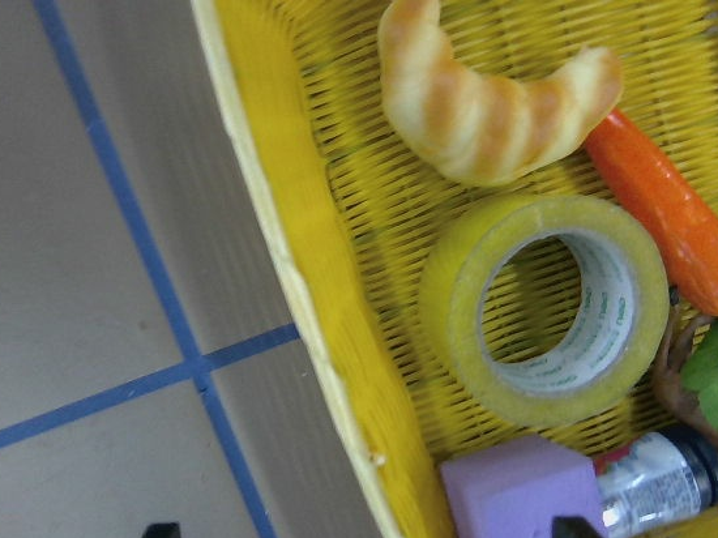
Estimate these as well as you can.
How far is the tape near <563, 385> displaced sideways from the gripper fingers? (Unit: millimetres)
110 right

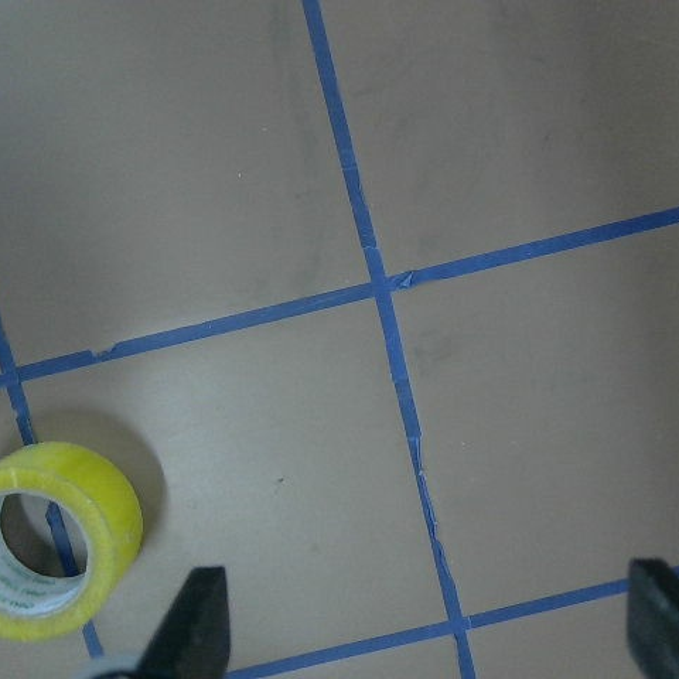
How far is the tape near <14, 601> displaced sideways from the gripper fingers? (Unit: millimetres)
238 left

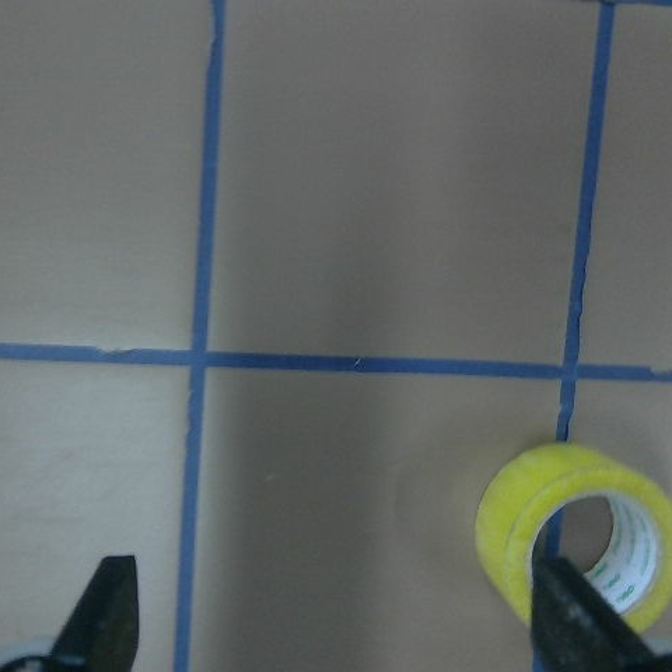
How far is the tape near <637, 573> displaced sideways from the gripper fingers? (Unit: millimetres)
208 right

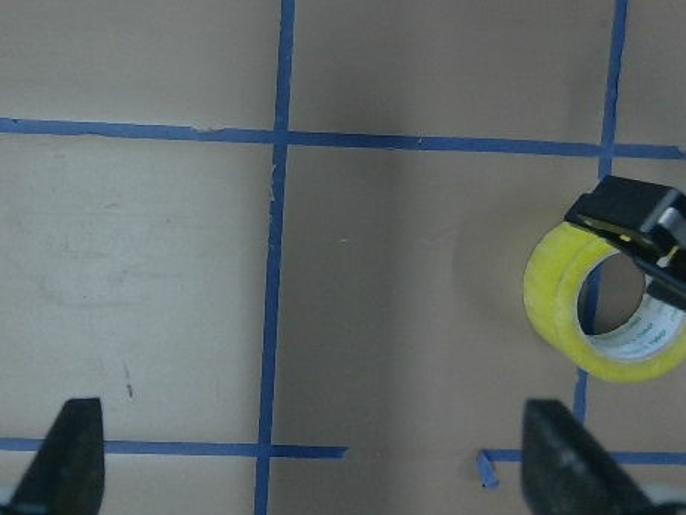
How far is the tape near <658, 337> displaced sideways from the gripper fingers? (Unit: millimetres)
272 right

